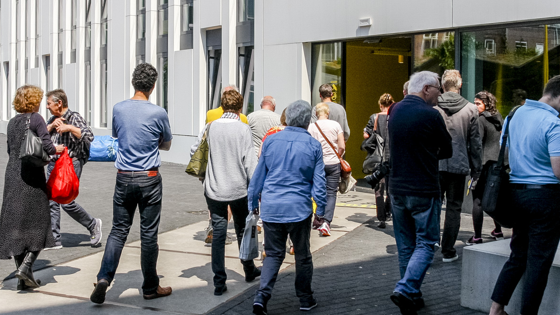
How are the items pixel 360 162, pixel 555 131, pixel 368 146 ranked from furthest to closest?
pixel 360 162 → pixel 368 146 → pixel 555 131

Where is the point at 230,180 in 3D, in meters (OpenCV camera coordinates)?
(-0.43, 0.20, 6.55)

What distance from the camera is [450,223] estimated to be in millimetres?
7807

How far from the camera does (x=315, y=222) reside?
9.49 meters

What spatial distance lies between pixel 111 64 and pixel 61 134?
16773 mm

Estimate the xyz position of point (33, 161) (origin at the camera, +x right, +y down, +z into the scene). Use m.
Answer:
(-2.10, 0.03, 6.37)

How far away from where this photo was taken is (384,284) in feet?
23.2

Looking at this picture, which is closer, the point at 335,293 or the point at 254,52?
the point at 335,293

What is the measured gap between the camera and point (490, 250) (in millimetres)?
6152

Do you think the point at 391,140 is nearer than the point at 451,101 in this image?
Yes

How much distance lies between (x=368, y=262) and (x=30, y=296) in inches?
135

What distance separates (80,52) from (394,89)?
15.0 metres

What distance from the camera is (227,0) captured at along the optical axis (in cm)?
1814

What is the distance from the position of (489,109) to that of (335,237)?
2362 millimetres

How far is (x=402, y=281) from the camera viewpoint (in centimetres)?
581

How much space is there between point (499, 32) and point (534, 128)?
263 inches

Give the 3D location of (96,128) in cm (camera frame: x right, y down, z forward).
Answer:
(-628, -97, 2571)

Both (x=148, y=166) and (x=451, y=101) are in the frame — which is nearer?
(x=148, y=166)

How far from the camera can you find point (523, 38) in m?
11.3

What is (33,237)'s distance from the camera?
6.55 metres

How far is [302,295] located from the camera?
613 centimetres

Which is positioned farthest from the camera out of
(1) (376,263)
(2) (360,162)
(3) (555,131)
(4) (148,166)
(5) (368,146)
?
(2) (360,162)

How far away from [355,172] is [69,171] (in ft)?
33.1
